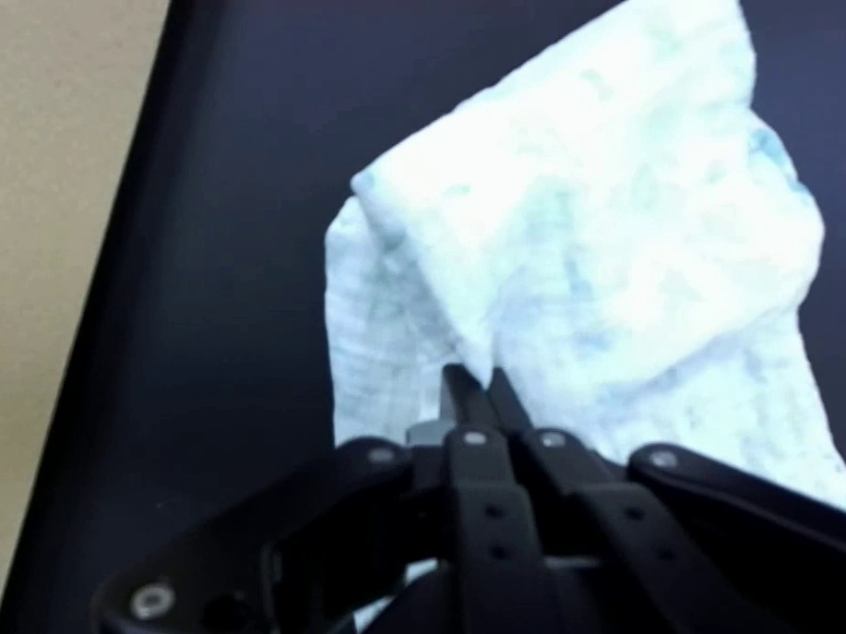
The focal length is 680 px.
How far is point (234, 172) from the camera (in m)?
0.195
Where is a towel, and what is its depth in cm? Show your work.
Pixel: (575, 241)
Opposite edges: (327, 258), (818, 258)
Span in the image = 818 - 327 = 491 px
True span ≈ 12.8 cm
Distance from the camera = focal length · true span / span in the image = 680 · 12.8 / 491 = 17.7 cm
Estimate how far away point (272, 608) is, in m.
0.091
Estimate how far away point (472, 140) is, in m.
0.154
